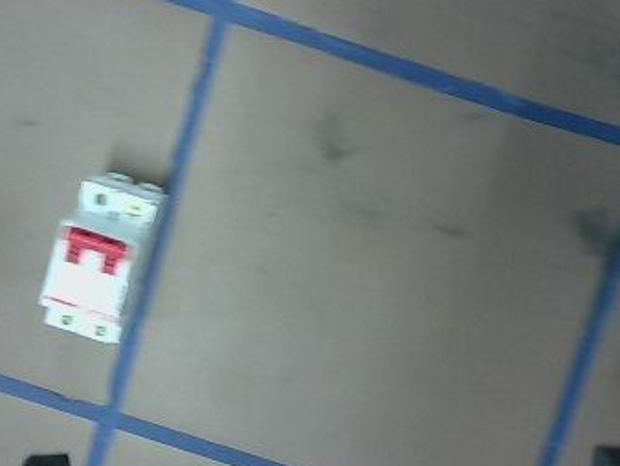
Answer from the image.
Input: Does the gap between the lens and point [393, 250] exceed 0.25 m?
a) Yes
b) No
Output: a
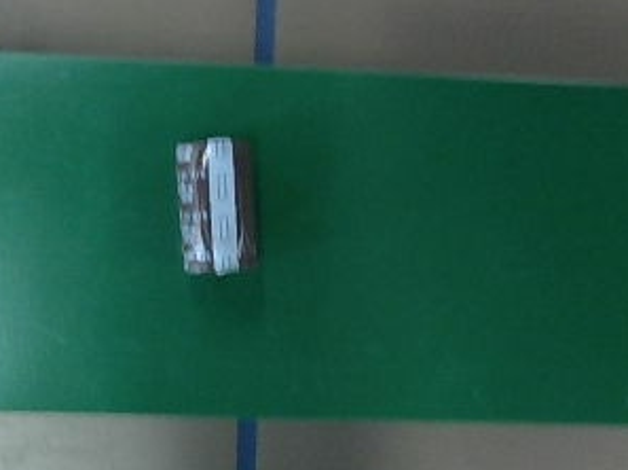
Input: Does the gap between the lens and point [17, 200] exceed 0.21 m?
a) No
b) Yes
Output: b
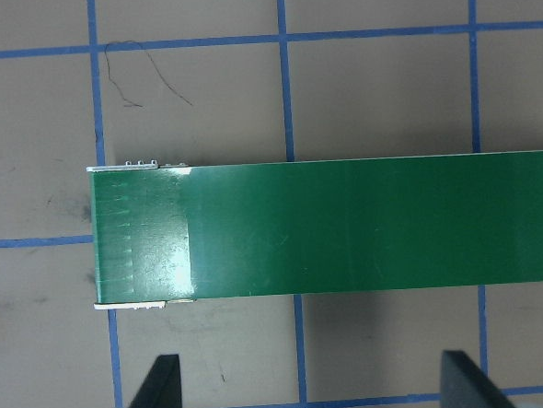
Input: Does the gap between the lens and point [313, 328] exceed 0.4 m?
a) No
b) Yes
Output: b
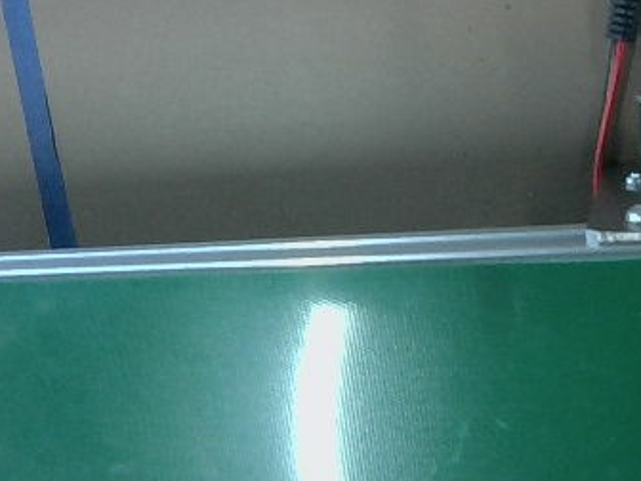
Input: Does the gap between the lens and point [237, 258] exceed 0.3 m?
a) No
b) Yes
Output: a
